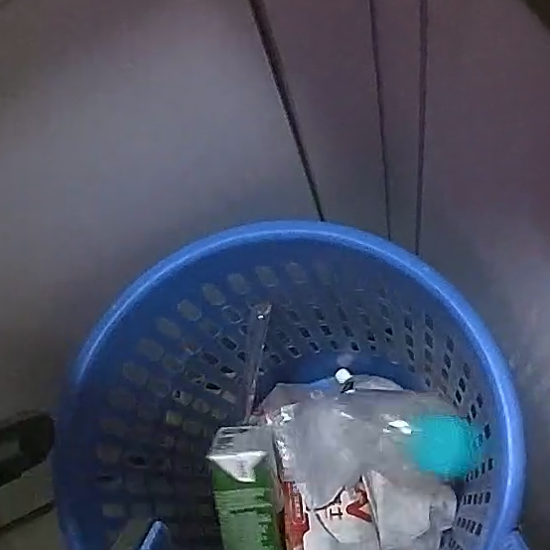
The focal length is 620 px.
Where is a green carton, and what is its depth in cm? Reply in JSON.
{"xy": [247, 520], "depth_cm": 40.8}
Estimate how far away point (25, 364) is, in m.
0.391
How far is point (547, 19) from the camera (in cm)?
12.9
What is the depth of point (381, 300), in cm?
36.4
